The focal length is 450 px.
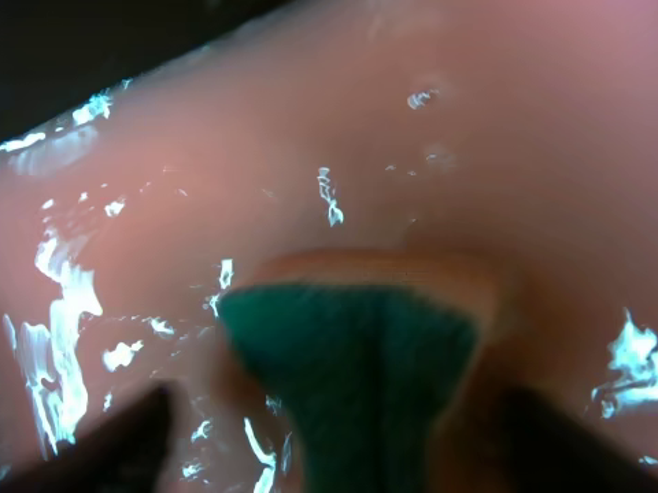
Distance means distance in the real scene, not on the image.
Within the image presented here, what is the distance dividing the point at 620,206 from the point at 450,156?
0.035m

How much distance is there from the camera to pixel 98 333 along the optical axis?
0.365ft

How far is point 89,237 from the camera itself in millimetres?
110

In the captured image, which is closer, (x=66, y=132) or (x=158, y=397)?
(x=158, y=397)

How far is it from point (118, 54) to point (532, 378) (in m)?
0.109

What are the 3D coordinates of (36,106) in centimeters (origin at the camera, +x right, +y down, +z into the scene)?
(-6.5, -3.1, 10.0)

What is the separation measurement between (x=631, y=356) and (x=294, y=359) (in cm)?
6.8

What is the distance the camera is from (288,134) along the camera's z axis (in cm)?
9.8

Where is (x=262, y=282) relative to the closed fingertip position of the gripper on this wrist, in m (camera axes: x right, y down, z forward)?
(-0.016, -0.026, 0.003)

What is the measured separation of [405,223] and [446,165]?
1.5 cm

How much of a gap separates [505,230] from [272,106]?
0.185ft

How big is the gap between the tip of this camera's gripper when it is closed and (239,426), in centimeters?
2.5

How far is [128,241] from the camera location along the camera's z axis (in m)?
0.108

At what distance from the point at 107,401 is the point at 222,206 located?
0.058 meters

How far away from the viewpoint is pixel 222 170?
102mm

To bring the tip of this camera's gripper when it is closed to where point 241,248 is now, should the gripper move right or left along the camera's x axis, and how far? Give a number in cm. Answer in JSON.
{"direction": "left", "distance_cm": 2.2}

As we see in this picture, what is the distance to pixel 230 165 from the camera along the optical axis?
0.332 ft

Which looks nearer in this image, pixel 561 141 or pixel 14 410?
pixel 561 141

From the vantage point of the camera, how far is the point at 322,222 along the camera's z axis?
98 mm

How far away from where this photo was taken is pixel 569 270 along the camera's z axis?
0.088 meters

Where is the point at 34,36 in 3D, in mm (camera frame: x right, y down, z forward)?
(-53, -38, 81)

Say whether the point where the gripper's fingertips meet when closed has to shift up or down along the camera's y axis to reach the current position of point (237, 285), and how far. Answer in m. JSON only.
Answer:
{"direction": "up", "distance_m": 0.025}

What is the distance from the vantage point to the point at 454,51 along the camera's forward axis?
90 millimetres

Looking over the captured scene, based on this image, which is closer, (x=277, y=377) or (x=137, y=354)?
(x=277, y=377)

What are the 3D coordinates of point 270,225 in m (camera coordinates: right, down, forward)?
(-0.013, -0.005, 0.101)
